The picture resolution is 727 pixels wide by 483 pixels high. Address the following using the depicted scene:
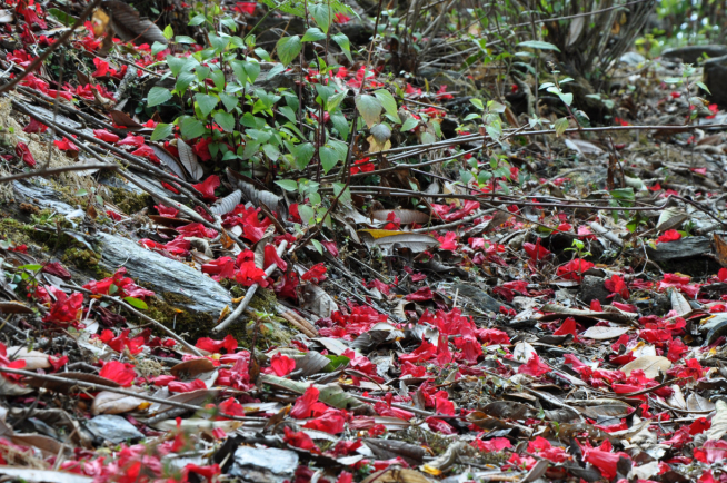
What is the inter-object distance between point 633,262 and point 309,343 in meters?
2.16

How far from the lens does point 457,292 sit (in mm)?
3164

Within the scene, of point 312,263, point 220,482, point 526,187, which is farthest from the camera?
point 526,187

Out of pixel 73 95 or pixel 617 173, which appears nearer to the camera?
pixel 73 95

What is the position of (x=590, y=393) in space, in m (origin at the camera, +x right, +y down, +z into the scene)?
(0.80, 0.53, 2.41)

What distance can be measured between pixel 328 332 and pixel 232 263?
43 centimetres

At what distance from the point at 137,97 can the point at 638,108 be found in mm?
4672

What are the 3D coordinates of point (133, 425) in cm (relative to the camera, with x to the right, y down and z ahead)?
(-55, 44, 169)

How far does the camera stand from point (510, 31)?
5466 mm

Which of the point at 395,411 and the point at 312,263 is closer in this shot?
the point at 395,411

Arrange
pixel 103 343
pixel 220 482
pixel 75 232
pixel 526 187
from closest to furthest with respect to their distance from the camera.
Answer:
pixel 220 482, pixel 103 343, pixel 75 232, pixel 526 187

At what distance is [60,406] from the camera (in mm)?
1665

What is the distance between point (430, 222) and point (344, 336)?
4.41 feet

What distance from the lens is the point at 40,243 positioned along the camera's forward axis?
2277mm

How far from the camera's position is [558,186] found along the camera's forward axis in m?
4.68

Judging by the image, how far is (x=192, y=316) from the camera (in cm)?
229

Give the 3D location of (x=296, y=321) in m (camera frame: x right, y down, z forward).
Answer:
(-0.24, 0.29, 2.52)

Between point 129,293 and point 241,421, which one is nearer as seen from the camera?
point 241,421

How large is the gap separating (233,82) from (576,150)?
3030 millimetres

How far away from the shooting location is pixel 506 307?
322 centimetres

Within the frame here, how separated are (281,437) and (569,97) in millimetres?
2253

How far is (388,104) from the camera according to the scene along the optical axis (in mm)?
2529

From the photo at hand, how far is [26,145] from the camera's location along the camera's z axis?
8.54 feet
